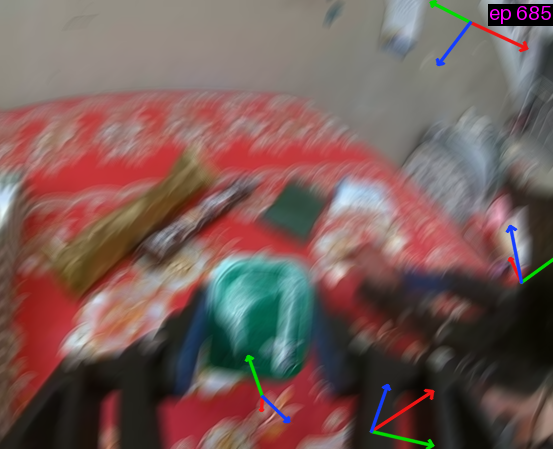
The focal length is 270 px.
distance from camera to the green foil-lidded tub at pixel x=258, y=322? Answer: 0.101m
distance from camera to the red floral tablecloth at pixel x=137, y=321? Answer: 0.148m
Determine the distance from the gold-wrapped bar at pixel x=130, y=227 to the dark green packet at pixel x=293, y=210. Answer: 0.157m
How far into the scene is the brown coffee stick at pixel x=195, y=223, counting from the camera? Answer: 0.215m
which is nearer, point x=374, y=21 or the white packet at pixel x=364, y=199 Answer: The white packet at pixel x=364, y=199
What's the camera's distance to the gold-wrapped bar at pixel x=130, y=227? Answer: 0.173m
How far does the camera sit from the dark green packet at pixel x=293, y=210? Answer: 0.270m
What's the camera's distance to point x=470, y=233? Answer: 0.989m
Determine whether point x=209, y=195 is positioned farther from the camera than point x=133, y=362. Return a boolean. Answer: True
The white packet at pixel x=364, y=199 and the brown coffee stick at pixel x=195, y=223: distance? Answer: 0.205m
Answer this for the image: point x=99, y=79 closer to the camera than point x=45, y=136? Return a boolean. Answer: False
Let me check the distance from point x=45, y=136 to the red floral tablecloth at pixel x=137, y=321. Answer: 0.314m
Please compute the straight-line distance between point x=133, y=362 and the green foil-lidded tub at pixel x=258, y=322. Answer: 0.052m
